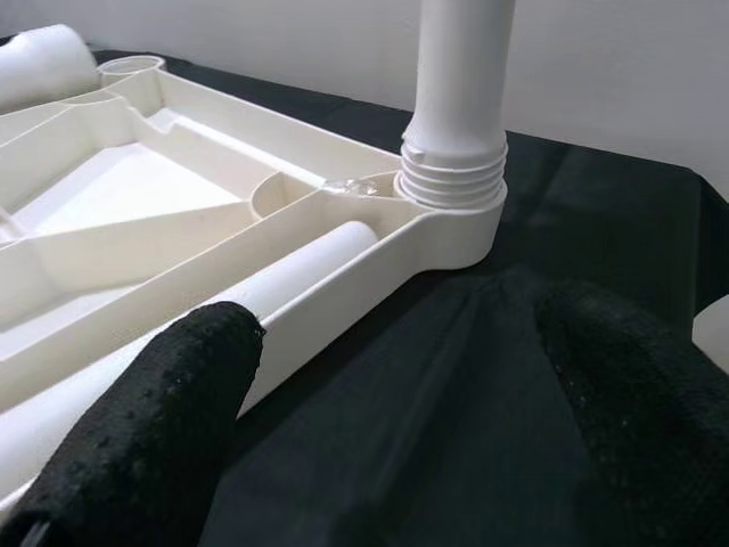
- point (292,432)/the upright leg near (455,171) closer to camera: Point (292,432)
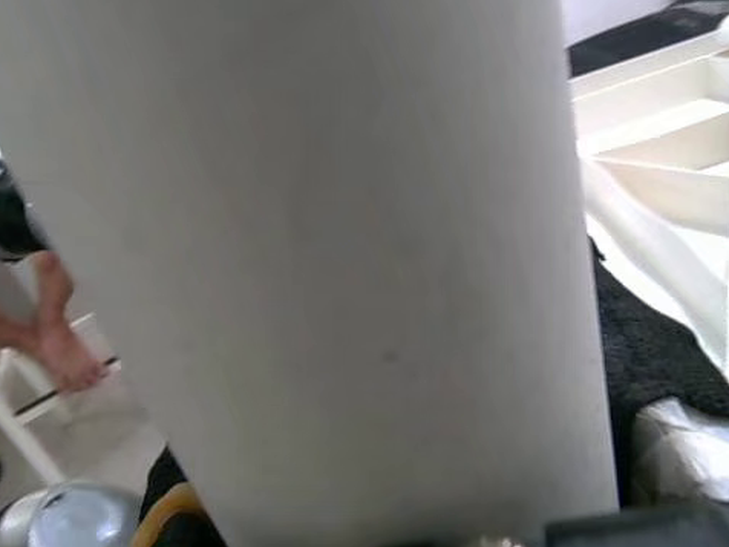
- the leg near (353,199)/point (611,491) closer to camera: The leg near (353,199)
